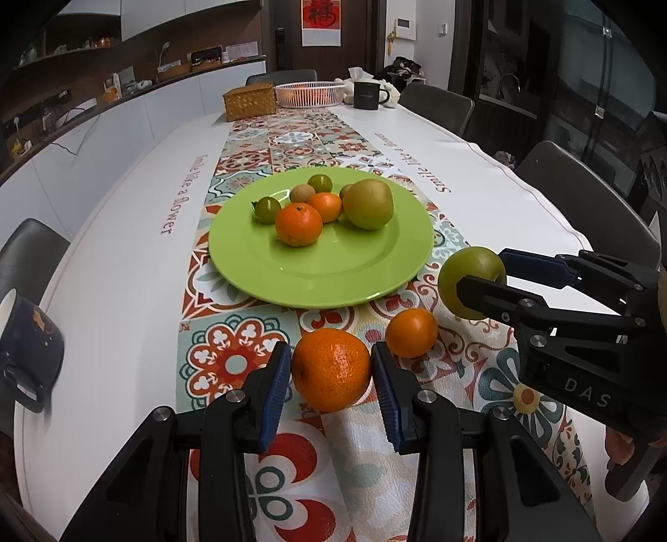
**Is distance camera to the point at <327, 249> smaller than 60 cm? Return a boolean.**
true

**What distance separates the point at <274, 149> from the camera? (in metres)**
0.419 m or so.

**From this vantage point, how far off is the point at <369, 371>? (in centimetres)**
Its depth is about 11.1 cm.

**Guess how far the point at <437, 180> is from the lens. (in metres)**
Around 0.341 m.

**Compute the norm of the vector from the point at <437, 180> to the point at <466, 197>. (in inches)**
roughly 2.1 in

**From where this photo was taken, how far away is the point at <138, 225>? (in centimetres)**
The camera is 28.1 cm from the point at <138, 225>.

